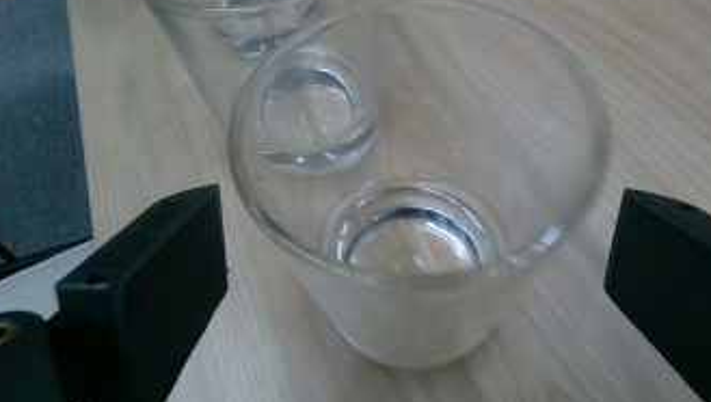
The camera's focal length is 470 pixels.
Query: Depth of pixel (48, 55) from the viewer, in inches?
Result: It's about 48.8 in away.
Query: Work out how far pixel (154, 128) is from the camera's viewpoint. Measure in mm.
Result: Close to 212 mm.
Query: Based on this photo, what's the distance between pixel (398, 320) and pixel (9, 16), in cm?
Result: Around 170.1 cm.
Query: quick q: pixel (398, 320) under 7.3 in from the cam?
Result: yes
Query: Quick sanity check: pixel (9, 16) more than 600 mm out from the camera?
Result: yes
